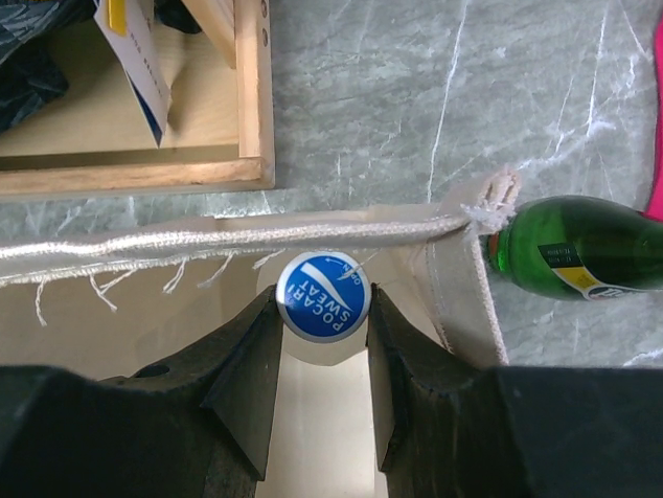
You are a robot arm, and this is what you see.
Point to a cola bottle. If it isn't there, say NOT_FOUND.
NOT_FOUND

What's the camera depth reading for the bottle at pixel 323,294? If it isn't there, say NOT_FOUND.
5.3 inches.

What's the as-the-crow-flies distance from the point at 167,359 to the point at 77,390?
1.7 inches.

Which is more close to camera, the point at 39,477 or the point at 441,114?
The point at 39,477.

